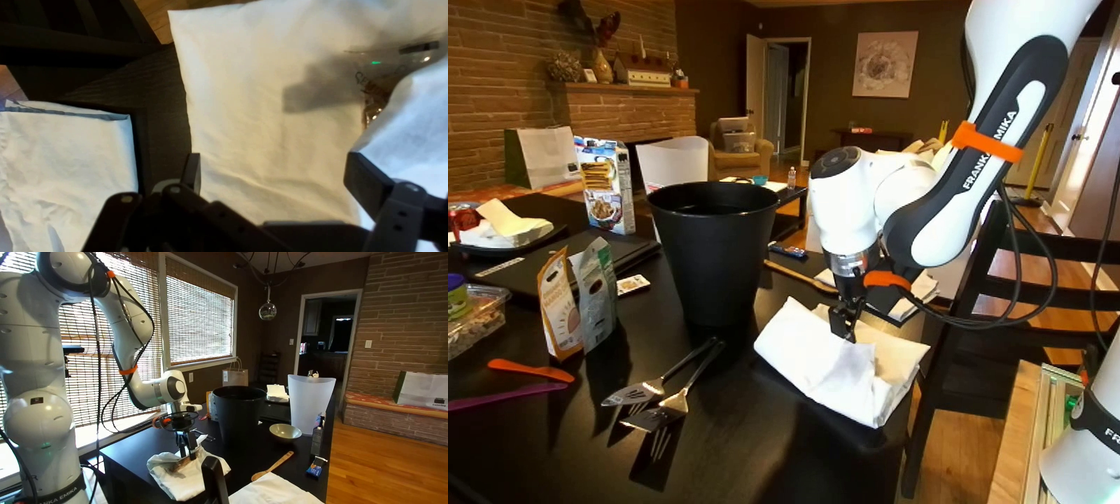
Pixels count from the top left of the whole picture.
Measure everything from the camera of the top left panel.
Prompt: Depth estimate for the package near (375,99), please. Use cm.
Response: 18.7 cm

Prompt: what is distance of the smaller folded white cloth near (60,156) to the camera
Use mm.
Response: 334 mm

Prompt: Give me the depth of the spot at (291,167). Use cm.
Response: 23.5 cm

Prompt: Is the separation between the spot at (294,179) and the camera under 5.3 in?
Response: nope

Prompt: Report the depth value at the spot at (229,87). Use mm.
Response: 232 mm

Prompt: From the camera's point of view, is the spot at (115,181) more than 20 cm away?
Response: yep

